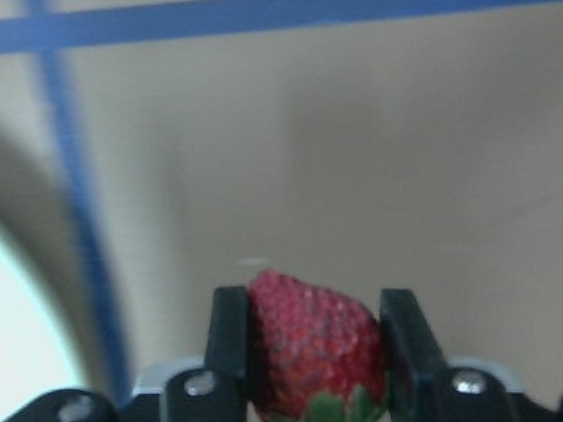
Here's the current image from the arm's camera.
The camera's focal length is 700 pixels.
So which is further, the spot at (415, 373) or the spot at (479, 173)? Format: JSON
Answer: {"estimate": "spot at (479, 173)"}
I'm checking: the spot at (336, 94) further than 10 centimetres from the camera? Format: JSON
Answer: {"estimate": true}
How far does the spot at (33, 144) lie from the point of view of this shot in centimeters? Format: JSON
Answer: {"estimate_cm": 20.1}
is the spot at (308, 116) closer than 10 centimetres to the camera
Format: JSON
Answer: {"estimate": false}
i need the depth for the spot at (492, 144)
In centimeters, please. Format: JSON
Answer: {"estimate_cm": 19.0}
What's the distance to the spot at (235, 141) from the camera position in centimeters? Format: JSON
Answer: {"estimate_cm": 19.6}
